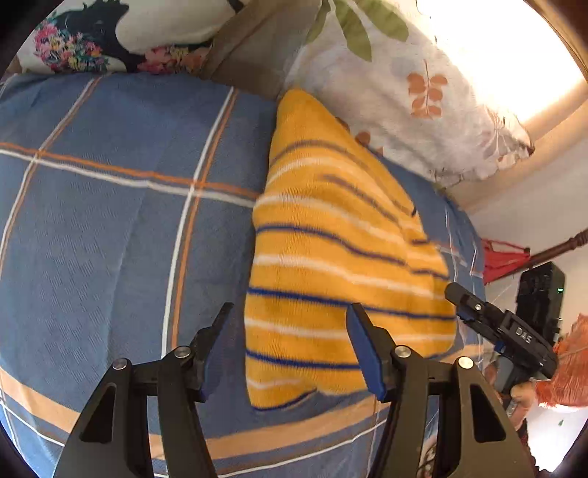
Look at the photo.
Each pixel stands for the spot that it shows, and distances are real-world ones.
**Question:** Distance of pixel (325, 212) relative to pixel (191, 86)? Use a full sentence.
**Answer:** The vector from pixel (191, 86) to pixel (325, 212) has a length of 228 millimeters.

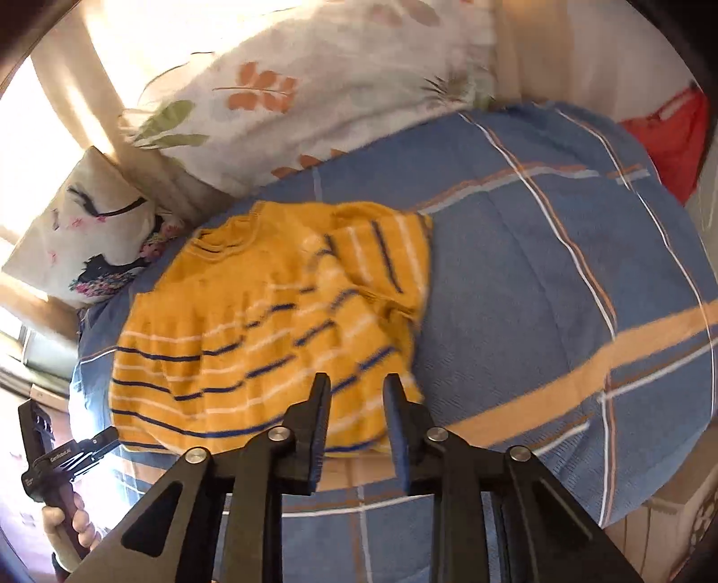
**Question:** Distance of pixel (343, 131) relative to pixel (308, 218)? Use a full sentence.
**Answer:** The vector from pixel (308, 218) to pixel (343, 131) has a length of 174 millimeters.

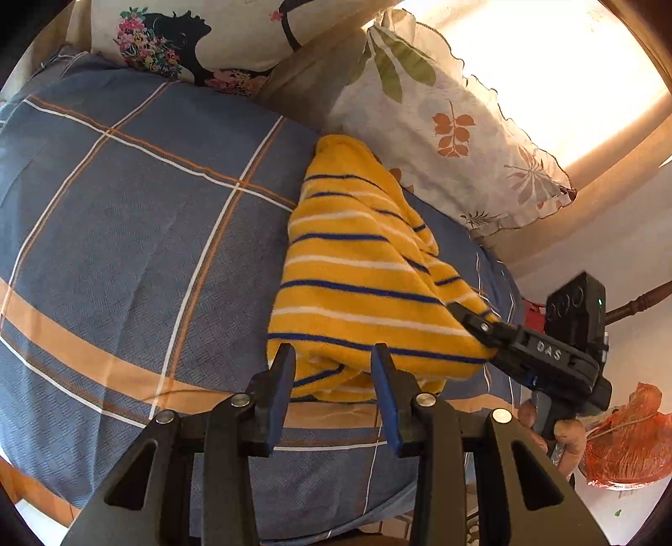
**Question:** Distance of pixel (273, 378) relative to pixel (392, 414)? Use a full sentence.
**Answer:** The vector from pixel (392, 414) to pixel (273, 378) has a length of 45 millimeters.

